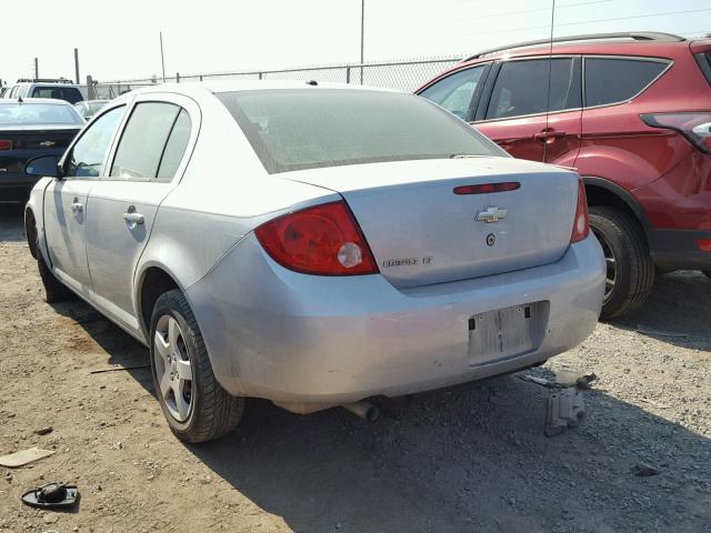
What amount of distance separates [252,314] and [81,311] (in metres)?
3.25

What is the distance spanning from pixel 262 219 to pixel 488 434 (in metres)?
1.54

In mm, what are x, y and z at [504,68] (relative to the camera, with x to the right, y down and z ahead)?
(1217, -1615, 5738)

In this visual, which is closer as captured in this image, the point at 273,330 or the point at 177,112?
the point at 273,330

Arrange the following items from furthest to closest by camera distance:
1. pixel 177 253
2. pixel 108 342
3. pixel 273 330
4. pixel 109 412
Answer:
pixel 108 342, pixel 109 412, pixel 177 253, pixel 273 330

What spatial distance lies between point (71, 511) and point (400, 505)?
4.18 feet

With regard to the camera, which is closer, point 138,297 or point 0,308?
point 138,297

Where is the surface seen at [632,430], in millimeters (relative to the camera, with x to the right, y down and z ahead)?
(1298, 767, 3299)

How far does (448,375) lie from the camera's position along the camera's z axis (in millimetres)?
2625

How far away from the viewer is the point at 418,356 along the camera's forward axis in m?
2.52

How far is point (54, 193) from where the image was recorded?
181 inches

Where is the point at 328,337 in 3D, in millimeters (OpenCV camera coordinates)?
(-93, 240, 2396)

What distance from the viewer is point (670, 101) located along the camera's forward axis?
4484 mm

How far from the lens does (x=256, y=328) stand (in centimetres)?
251

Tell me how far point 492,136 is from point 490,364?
3.18 m

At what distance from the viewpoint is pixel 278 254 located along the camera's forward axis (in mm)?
2471

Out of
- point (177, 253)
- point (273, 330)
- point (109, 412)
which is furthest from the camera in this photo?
point (109, 412)

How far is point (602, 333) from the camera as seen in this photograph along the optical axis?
4703 mm

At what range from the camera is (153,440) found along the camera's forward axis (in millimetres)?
3268

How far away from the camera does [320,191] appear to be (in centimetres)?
252

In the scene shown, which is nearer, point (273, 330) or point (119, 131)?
point (273, 330)

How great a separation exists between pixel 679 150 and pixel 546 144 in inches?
41.2

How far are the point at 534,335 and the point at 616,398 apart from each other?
110 cm
